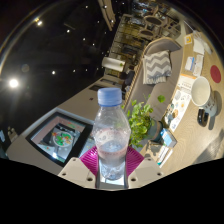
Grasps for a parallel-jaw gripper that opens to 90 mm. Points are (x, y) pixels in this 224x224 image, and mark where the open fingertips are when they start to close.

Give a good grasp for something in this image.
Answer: [[166, 146], [176, 135]]

